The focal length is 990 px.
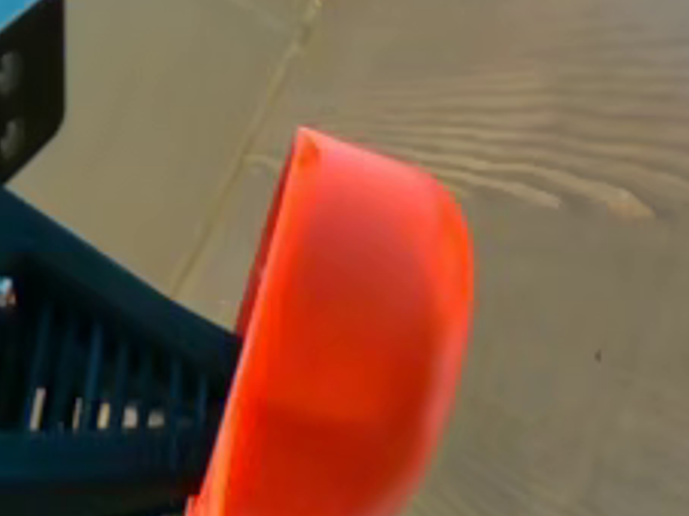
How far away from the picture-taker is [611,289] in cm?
46.9

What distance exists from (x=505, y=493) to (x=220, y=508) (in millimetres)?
362

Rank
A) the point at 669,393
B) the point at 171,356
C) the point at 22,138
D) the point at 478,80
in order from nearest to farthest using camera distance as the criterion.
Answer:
the point at 171,356 → the point at 22,138 → the point at 669,393 → the point at 478,80

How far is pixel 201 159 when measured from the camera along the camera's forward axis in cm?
91.3

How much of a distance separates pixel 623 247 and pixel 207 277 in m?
0.46

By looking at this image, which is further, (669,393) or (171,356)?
(669,393)

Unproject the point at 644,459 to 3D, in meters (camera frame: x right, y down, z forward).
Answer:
(0.115, 0.080, 0.408)

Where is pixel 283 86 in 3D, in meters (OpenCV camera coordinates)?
(-0.059, -0.154, 0.917)

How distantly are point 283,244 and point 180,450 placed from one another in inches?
1.72

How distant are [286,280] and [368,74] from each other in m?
0.67

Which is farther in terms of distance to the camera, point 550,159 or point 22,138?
point 550,159

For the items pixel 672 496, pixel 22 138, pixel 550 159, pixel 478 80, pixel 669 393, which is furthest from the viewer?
pixel 478 80

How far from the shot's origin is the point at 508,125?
0.60m

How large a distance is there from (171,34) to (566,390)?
55.9cm

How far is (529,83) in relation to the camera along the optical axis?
0.60 metres

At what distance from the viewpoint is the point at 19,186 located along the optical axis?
841 millimetres

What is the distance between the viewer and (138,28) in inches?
34.41

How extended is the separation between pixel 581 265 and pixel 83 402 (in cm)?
36.9

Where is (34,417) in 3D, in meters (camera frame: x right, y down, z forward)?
(-0.050, 0.025, 0.151)

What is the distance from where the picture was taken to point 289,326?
12.3 cm

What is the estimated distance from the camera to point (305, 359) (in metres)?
0.12

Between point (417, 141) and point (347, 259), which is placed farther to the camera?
point (417, 141)

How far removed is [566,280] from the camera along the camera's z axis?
49.6 centimetres
